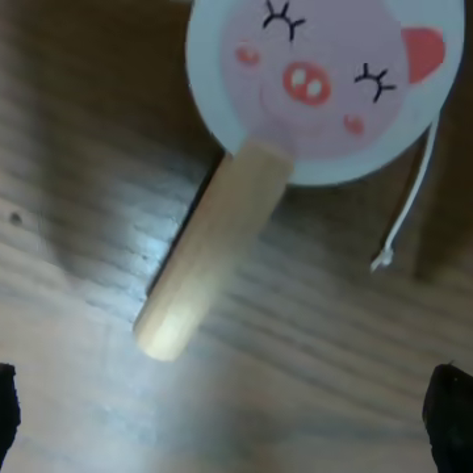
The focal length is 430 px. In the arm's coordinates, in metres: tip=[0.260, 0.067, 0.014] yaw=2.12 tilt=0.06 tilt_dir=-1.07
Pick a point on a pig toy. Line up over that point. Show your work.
Pig toy: pixel (323, 79)
Spot straight below the gripper: (217, 316)
Gap right in the picture ≈ 0.019 m
Gap up in the picture ≈ 0.064 m
Picture right, in the arm's axes = (cos(yaw), sin(yaw)) = (cos(2.12), sin(2.12)) = (-0.522, 0.853)
Picture up, in the arm's axes = (-sin(yaw), cos(yaw)) = (-0.853, -0.522)
Move = gap right × picture right + gap up × picture up = 0.019 × (-0.522, 0.853) + 0.064 × (-0.853, -0.522) = (-0.065, -0.017) m
New position = tip + move = (0.260, 0.067) + (-0.065, -0.017) = (0.195, 0.050) m
Length of the move = √((-0.065)² + (-0.017)²) = 0.067 m
Lined up before moving (within 0.02 m)? 0.067 ≥ 0.02, so no
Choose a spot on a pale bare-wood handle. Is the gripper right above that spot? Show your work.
Pale bare-wood handle: pixel (212, 250)
Spot straight below the gripper: (217, 316)
Gap right in the picture ≈ -0.001 m
Gap up in the picture ≈ 0.029 m
Picture right, in the arm's axes = (cos(yaw), sin(yaw)) = (cos(2.12), sin(2.12)) = (-0.522, 0.853)
Picture up, in the arm's axes = (-sin(yaw), cos(yaw)) = (-0.853, -0.522)
Move = gap right × picture right + gap up × picture up = -0.001 × (-0.522, 0.853) + 0.029 × (-0.853, -0.522) = (-0.024, -0.016) m
New position = tip + move = (0.260, 0.067) + (-0.024, -0.016) = (0.236, 0.051) m
Length of the move = √((-0.024)² + (-0.016)²) = 0.029 m
Lined up (within 0.02 m)? 0.029 ≥ 0.02, so no
